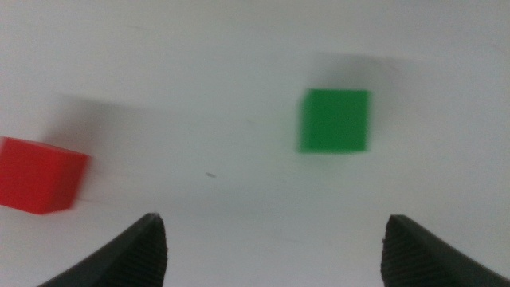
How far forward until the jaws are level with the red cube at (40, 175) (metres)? about 0.142 metres
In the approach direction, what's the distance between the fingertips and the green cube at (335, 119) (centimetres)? about 18.2 centimetres
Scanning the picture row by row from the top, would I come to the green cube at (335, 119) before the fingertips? yes
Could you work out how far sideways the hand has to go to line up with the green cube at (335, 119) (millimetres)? right: 58 millimetres
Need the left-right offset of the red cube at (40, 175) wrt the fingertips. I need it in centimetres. left: 16.7 centimetres
